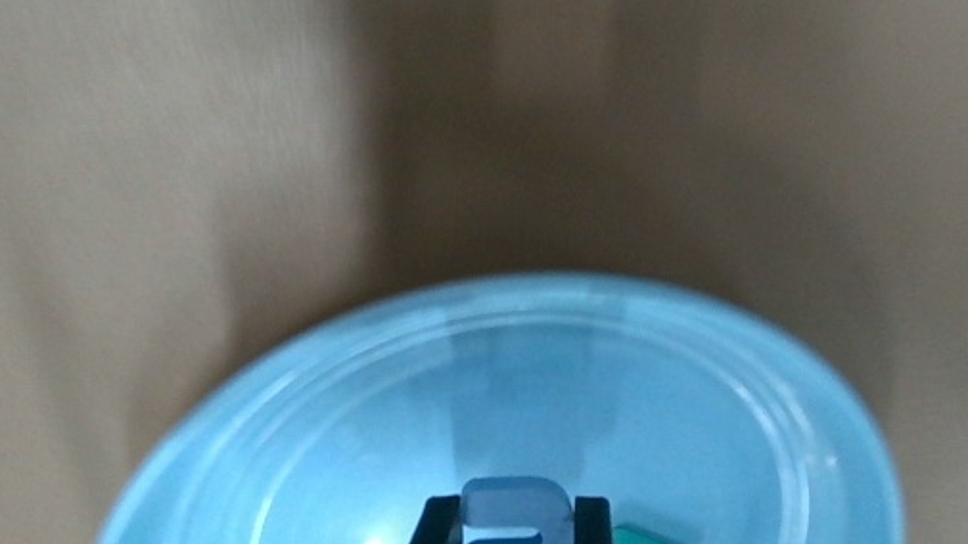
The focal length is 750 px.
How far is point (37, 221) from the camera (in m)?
0.148
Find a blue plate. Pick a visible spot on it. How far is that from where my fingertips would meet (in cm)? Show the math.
Where the fingertips would meet: pixel (515, 540), depth ≈ 16.4 cm
Blue plate: pixel (646, 395), depth ≈ 18.2 cm
Forward = object depth − fingertip depth = 18.2 − 16.4 = 1.8 cm
Right of the fingertips ≈ 3.1 cm
Down from the fingertips ≈ -2.9 cm
Total distance = √(forward² + right² + down²) = √(1.8² + 3.1² + (-2.9)²) = 4.6 cm
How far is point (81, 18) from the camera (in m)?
0.136
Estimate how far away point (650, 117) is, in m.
0.161
